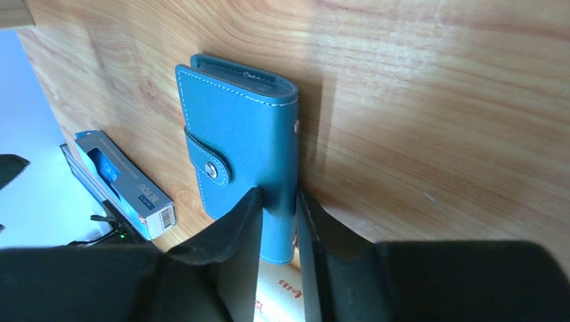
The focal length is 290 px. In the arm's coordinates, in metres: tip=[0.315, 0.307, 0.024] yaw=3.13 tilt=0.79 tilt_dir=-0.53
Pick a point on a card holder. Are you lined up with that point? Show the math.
Card holder: at (238, 98)
Going straight down, the gripper lands at: (285, 184)
Gap right in the image ≈ -0.007 m
Gap up in the image ≈ 0.052 m
Image right, in the arm's axes = (cos(yaw), sin(yaw)) = (cos(3.13), sin(3.13)) = (-1.000, 0.012)
Image up, in the arm's axes = (-sin(yaw), cos(yaw)) = (-0.012, -1.000)
Move = gap right × image right + gap up × image up = -0.007 × (-1.000, 0.012) + 0.052 × (-0.012, -1.000) = (0.006, -0.052) m
Goal = tip + move = (0.315, 0.307) + (0.006, -0.052) = (0.321, 0.255) m
Length of the move = √(0.006² + (-0.052)²) = 0.052 m
Lined up (within 0.02 m)? 0.052 ≥ 0.02, so no
